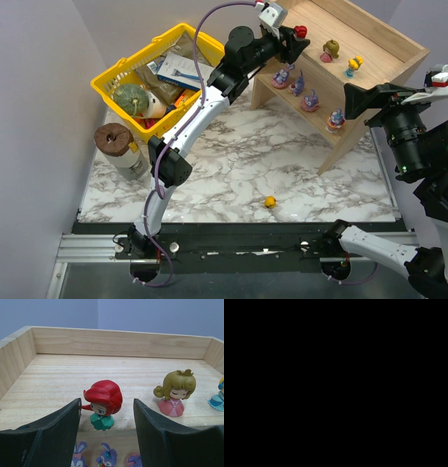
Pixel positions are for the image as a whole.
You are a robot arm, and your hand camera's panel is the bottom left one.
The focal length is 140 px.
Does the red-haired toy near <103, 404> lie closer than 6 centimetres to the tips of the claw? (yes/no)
yes
